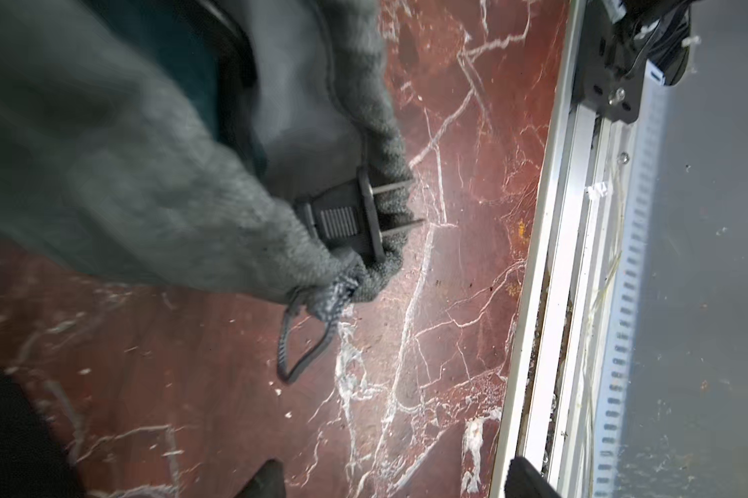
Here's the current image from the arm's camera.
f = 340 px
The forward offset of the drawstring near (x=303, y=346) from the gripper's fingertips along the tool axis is 10.6cm.
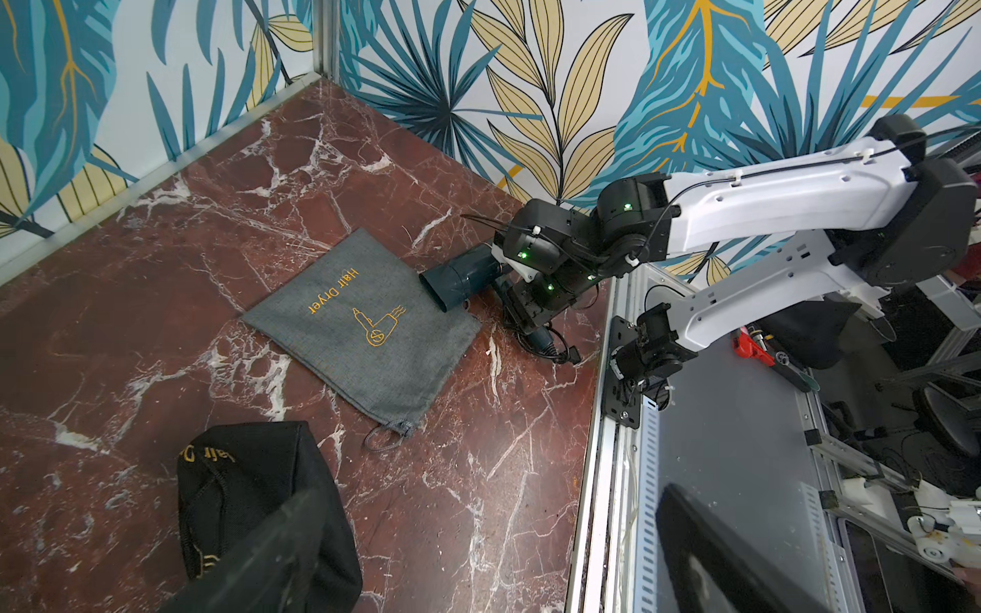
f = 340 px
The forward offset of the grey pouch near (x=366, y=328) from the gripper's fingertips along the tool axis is 35.7cm.
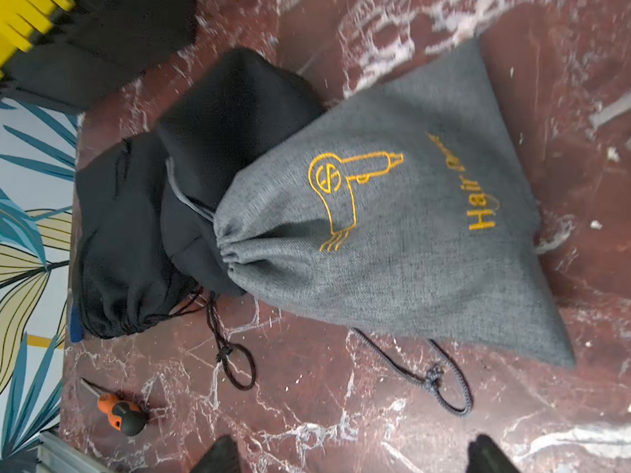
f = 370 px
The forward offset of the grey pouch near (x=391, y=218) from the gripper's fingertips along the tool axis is 13.1cm.
